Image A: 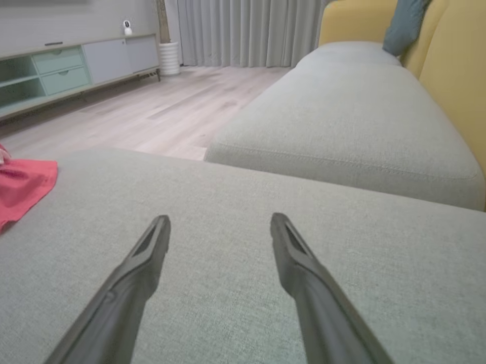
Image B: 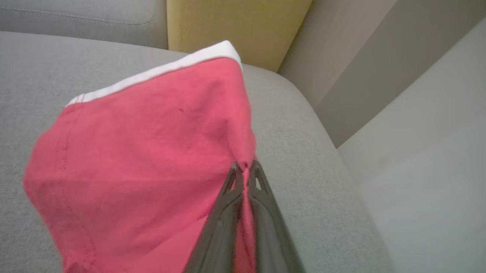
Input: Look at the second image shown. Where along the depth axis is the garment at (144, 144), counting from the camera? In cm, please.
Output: About 11 centimeters
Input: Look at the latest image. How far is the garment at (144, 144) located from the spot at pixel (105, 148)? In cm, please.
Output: About 3 centimeters
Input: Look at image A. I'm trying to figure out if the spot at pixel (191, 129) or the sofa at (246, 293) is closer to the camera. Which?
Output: The sofa at (246, 293)
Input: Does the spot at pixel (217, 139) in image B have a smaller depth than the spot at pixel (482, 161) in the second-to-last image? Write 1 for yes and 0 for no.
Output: 1
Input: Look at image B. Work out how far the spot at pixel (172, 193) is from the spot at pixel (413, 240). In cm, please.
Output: About 63 centimeters
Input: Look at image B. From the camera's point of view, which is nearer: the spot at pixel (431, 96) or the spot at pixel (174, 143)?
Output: The spot at pixel (174, 143)
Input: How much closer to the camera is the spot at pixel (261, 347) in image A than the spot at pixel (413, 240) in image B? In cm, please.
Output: 30 centimeters
